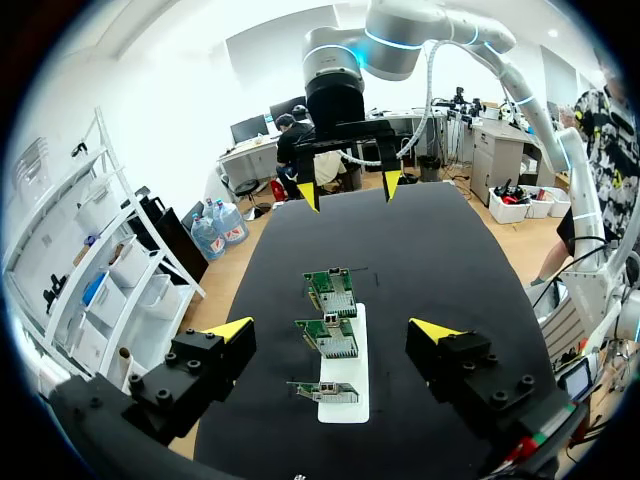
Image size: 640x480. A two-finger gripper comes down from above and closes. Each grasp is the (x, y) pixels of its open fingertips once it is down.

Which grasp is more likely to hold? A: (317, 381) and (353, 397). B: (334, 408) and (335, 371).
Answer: B

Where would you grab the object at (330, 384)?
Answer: [[321, 377], [322, 404]]

